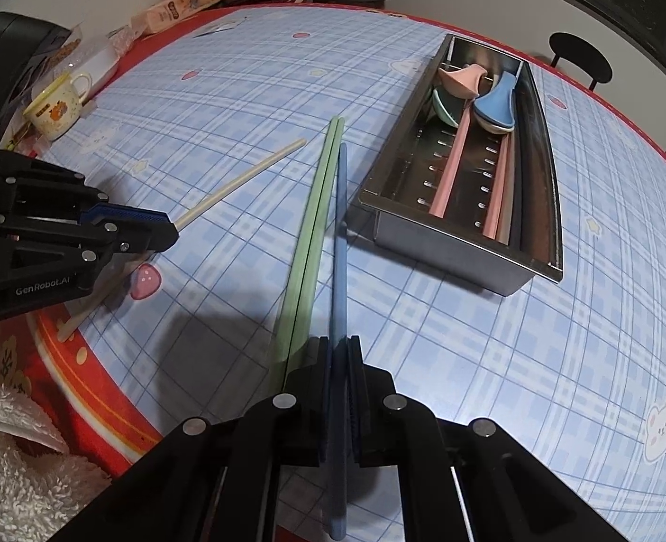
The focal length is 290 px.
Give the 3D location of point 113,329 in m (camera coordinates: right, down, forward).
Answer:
(-0.133, 0.035, 0.137)

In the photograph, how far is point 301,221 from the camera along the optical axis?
162mm

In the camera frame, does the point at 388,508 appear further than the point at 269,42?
No

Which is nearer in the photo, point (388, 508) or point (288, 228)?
point (388, 508)

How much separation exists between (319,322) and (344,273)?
28 mm

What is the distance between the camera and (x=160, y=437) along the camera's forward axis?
111 mm

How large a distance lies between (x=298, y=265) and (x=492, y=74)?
30.8 cm

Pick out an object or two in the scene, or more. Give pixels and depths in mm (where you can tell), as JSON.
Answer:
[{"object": "blue plaid cloth", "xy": [576, 335], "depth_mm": 122}, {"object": "white fluffy cloth", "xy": [7, 477]}, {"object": "steel tray", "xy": [453, 249], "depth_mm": 123}, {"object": "chair", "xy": [576, 60]}, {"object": "yellow mug", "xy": [55, 107]}, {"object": "blue chopstick", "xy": [339, 249], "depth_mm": 151}]

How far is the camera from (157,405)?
11.9 centimetres

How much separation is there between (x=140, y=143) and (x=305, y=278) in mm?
225

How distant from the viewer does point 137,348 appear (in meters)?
0.132

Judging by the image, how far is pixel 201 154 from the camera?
195mm

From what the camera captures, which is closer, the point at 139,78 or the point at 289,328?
the point at 289,328

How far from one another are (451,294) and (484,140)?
139 millimetres

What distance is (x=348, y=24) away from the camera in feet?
1.071

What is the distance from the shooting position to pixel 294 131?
0.199 metres

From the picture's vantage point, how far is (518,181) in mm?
165

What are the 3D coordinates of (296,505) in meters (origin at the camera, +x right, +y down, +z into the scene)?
(-0.017, 0.104, 0.098)
